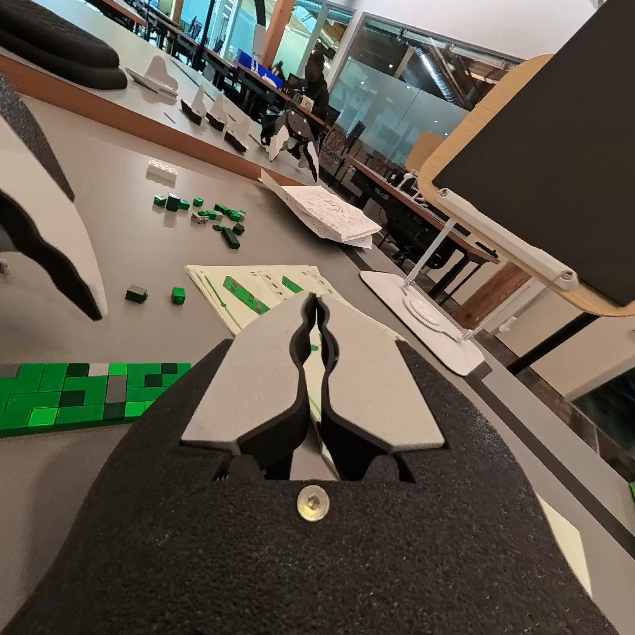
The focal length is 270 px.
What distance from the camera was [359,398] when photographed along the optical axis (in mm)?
74

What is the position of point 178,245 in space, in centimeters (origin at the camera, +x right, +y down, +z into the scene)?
(-13.4, -6.9, 25.9)

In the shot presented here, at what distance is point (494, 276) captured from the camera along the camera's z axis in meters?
2.160

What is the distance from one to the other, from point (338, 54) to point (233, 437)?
6.498 meters

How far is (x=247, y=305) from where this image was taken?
9.72 inches

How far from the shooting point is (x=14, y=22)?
0.299 metres

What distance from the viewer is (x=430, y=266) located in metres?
2.478

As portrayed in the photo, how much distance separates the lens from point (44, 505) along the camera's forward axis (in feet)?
0.330

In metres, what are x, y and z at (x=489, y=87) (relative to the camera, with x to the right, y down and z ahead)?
(2.130, -2.856, 3.361)

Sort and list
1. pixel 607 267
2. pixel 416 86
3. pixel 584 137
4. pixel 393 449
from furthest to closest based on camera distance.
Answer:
pixel 416 86 → pixel 584 137 → pixel 607 267 → pixel 393 449

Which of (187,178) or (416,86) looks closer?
(187,178)

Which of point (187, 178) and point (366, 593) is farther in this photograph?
point (187, 178)

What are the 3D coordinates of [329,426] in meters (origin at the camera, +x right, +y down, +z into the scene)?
(0.003, 0.029, 0.072)

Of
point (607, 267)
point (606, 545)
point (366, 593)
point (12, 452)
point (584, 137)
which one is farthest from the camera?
point (584, 137)

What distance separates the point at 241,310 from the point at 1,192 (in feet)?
0.494

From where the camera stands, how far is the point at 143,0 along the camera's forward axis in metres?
4.111

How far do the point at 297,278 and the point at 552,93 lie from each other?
422 millimetres

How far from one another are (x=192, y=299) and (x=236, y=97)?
4.624 metres

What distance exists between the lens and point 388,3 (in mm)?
4065

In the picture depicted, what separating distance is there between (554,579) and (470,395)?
34.2 cm

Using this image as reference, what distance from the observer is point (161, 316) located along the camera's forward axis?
19.0 centimetres

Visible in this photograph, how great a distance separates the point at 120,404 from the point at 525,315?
390.9cm

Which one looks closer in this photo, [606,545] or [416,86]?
[606,545]
